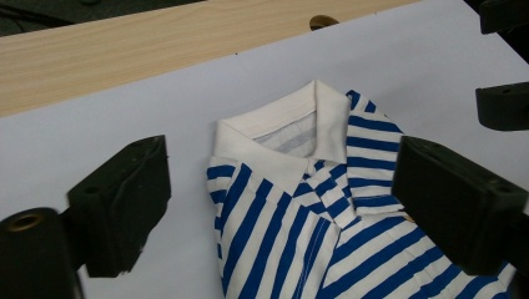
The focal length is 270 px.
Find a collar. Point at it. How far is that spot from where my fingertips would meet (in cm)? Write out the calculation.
Where the fingertips would meet: at (288, 154), depth: about 11.2 cm
Collar: at (281, 167), depth: about 21.9 cm
Forward = object depth - fingertip depth = 21.9 - 11.2 = 10.7 cm
Right of the fingertips: about 0.4 cm
Down from the fingertips: about 1.3 cm
Total distance = sqrt(forward^2 + right^2 + down^2) = sqrt(10.7^2 + 0.4^2 + 1.3^2) = 10.8 cm
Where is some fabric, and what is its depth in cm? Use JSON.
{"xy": [318, 239], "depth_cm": 20.3}
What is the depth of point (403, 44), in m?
0.333
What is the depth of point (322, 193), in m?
0.222
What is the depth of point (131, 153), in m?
0.082
